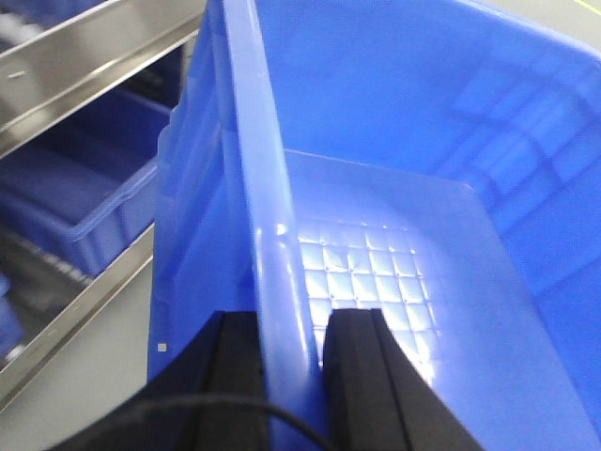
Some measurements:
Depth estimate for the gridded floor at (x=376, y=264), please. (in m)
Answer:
0.359 m
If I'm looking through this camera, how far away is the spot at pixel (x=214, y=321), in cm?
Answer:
10.6 cm
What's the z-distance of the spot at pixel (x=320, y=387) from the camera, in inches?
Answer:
3.9 in
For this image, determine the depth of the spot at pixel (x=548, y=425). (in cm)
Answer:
33.2 cm
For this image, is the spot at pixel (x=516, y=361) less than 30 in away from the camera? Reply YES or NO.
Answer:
YES
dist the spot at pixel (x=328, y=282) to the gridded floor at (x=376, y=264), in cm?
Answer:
4.8 cm
